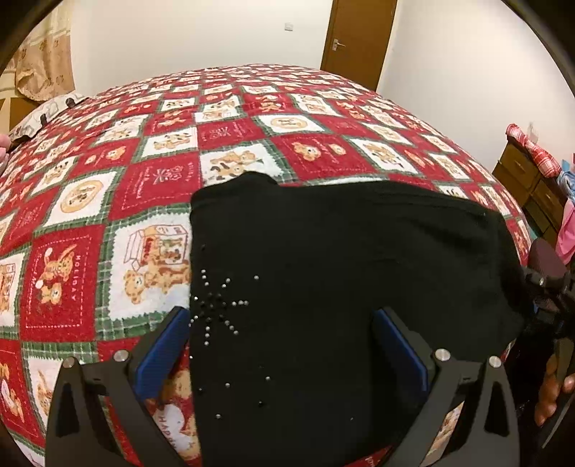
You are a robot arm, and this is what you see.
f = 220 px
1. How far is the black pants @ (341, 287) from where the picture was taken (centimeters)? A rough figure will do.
Seen from the camera, the black pants @ (341, 287) lies at a depth of 10 centimetres.
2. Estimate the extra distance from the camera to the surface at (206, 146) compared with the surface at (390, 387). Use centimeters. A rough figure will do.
Relative to the camera, the surface at (206, 146) is deeper than the surface at (390, 387) by 15 centimetres.
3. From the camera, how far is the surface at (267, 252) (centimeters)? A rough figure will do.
The distance from the camera to the surface at (267, 252) is 11 centimetres.
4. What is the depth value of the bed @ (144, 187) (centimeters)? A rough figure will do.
The estimated depth of the bed @ (144, 187) from the camera is 17 centimetres.
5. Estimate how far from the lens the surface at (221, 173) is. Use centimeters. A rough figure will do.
The surface at (221, 173) is at a depth of 19 centimetres.
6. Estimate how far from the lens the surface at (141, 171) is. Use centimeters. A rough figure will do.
Looking through the camera, the surface at (141, 171) is about 18 centimetres away.
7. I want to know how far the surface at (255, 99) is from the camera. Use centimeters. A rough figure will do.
The camera is separated from the surface at (255, 99) by 37 centimetres.
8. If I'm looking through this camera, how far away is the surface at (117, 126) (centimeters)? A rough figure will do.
In this image, the depth of the surface at (117, 126) is roughly 28 centimetres.
